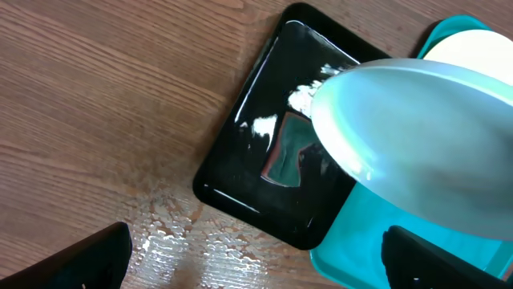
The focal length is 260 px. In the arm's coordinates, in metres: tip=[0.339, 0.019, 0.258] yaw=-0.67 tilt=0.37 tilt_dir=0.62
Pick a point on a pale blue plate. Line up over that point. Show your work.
Pale blue plate: pixel (417, 161)
Where the gripper would land: (236, 150)
Gap right in the image ≈ 0.158 m
Gap up in the image ≈ 0.007 m, after correcting for the viewing angle (in raw pixels, the point is below the landing spot)
Image right, in the arm's axes = (cos(yaw), sin(yaw)) = (cos(-0.67), sin(-0.67)) = (0.784, -0.621)
Image up, in the arm's axes = (-sin(yaw), cos(yaw)) = (0.621, 0.784)
Move = gap right × image right + gap up × image up = 0.158 × (0.784, -0.621) + 0.007 × (0.621, 0.784) = (0.128, -0.093) m
Goal = tip + move = (0.339, 0.019) + (0.128, -0.093) = (0.467, -0.074) m
Length of the move = √(0.128² + (-0.093)²) = 0.158 m
Lined up to begin with (within 0.02 m)? 0.158 ≥ 0.02, so no
